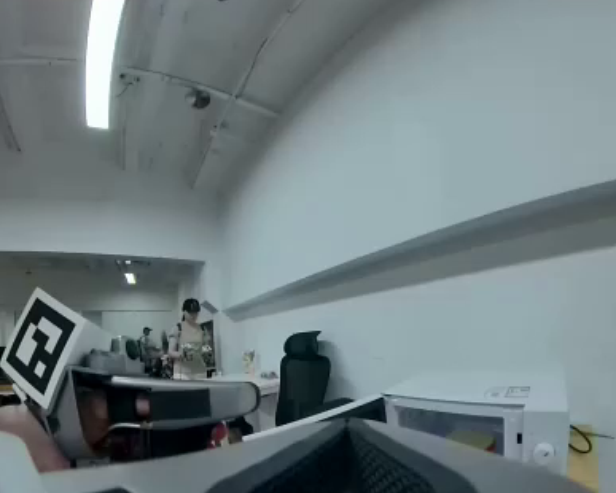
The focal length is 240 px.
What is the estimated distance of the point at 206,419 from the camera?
0.455ft

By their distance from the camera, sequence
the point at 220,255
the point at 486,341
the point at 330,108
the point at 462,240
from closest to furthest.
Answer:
the point at 486,341
the point at 462,240
the point at 330,108
the point at 220,255

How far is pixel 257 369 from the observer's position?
7.132 ft

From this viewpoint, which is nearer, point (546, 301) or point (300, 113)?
point (546, 301)

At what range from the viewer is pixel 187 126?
99.81 inches

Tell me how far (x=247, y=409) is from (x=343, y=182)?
1.300 metres

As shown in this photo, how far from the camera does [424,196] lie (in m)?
0.898

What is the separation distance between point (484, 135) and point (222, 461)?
1.051 meters

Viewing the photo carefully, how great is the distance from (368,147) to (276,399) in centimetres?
188.8

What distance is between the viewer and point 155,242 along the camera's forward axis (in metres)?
2.927

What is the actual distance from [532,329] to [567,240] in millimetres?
338

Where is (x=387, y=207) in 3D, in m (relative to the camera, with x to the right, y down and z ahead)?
(0.348, -0.182, 1.047)

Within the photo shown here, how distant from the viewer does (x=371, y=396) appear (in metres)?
0.524

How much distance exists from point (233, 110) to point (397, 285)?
2188 mm

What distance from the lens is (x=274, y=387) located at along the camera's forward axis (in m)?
1.670

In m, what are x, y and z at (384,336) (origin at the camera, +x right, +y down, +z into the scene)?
(0.378, 0.443, 1.095)

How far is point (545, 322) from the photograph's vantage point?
1.793ft

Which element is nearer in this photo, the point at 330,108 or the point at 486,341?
the point at 486,341

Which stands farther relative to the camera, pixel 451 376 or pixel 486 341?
pixel 486 341

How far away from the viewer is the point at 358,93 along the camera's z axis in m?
1.367

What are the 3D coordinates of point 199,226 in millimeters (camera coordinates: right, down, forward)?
(-1474, -303, 3283)

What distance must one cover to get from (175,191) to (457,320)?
361.1 cm

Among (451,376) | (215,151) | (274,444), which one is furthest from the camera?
(215,151)
